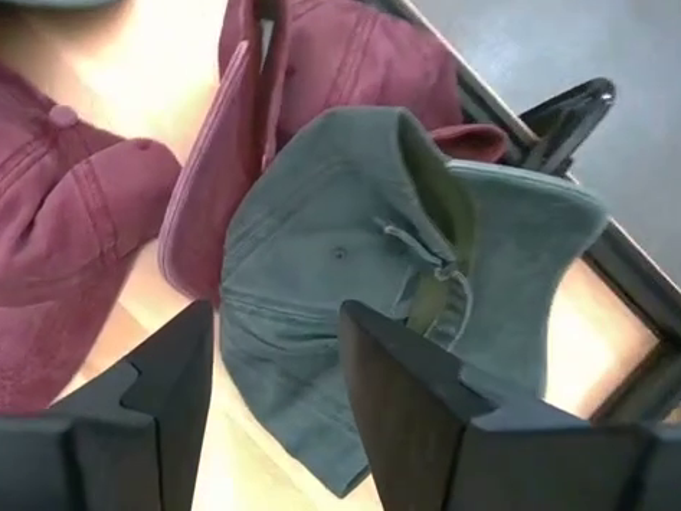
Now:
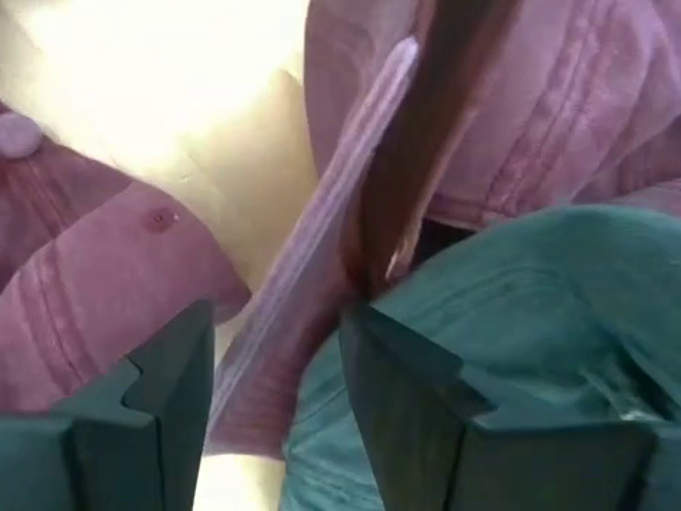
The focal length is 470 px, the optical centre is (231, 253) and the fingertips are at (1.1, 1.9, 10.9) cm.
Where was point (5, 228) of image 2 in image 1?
[57, 161]
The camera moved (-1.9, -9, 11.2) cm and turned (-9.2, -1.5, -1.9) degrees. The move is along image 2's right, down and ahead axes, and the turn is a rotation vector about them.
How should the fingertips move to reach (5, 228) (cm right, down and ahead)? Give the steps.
In image 1: (57, 161)
Lens distortion: small
With the camera's turn undone = (57, 161) rotated by (9.2, 1.5, 1.9) degrees = (68, 75)
Shift in y = 75 − 228 = -153 px
Pixels from centre = 75 − 253 = -178 px
Depth = (focal length × move down − pixels from centre × move ahead) ÷ shift = (470 × (-9) − (-178) × 11.2) ÷ (-153) = (-4230 − (-1993.6)) ÷ (-153) = -2236.4 ÷ (-153) = 14.6 cm
Right of the camera = (x − centre x) × depth ÷ focal length = (5 − 231) × 14.6 ÷ 470 = -7.0 cm
Down from the camera = (y − centre y) × depth ÷ focal length = (228 − 253) × 14.6 ÷ 470 = -0.8 cm
Offset = (right, down, depth) − fingertips = (-7.0, -0.8, 14.6) − (1.1, 1.9, 10.9) = (-8.1, -2.7, 3.7) cm
Between the fingers? no
